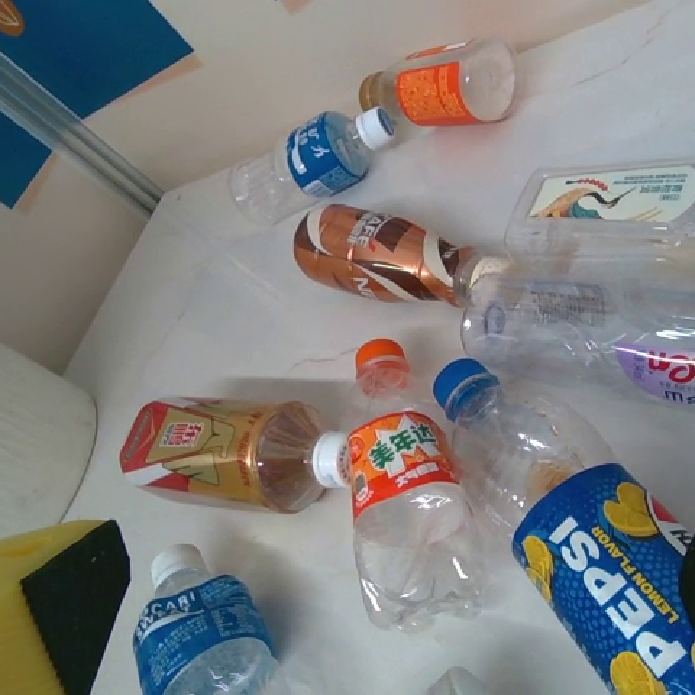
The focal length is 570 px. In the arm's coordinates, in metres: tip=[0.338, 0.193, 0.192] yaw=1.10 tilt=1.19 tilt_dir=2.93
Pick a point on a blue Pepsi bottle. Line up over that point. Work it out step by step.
Blue Pepsi bottle: at (610, 579)
Where the gripper would land: (612, 656)
Gap right in the image ≈ 0.005 m
Gap up in the image ≈ 0.022 m
Image right, in the arm's axes = (cos(yaw), sin(yaw)) = (cos(1.10), sin(1.10)) = (0.454, 0.891)
Image up, in the arm's axes = (-sin(yaw), cos(yaw)) = (-0.891, 0.454)
Move = gap right · image right + gap up · image up = 0.005 · (0.454, 0.891) + 0.022 · (-0.891, 0.454) = (-0.017, 0.014) m
Target = tip + move = (0.338, 0.193) + (-0.017, 0.014) = (0.321, 0.207) m
Length of the move = √((-0.017)² + 0.014²) = 0.022 m
Lined up before the move (within 0.02 m)? 0.022 ≥ 0.02, so no
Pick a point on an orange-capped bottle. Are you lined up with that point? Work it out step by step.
Orange-capped bottle: at (413, 523)
Where the gripper would land: (612, 656)
Gap right in the image ≈ -0.074 m
Gap up in the image ≈ 0.058 m
Image right, in the arm's axes = (cos(yaw), sin(yaw)) = (cos(1.10), sin(1.10)) = (0.454, 0.891)
Image up, in the arm's axes = (-sin(yaw), cos(yaw)) = (-0.891, 0.454)
Move = gap right · image right + gap up · image up = -0.074 · (0.454, 0.891) + 0.058 · (-0.891, 0.454) = (-0.085, -0.040) m
Target = tip + move = (0.338, 0.193) + (-0.085, -0.040) = (0.253, 0.153) m
Length of the move = √((-0.085)² + (-0.040)²) = 0.094 m
Lined up (within 0.02 m)? 0.094 ≥ 0.02, so no
